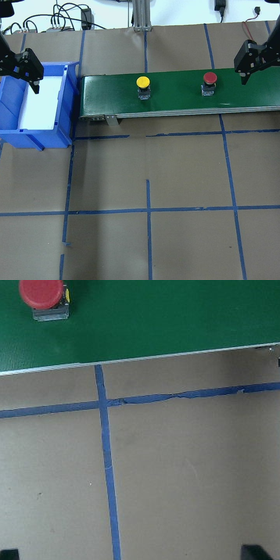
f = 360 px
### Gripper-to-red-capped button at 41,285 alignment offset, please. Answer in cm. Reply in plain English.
6.5 cm left and 16.1 cm up should do it.

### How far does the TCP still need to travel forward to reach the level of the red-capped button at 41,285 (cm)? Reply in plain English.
Looks like 18.0 cm.

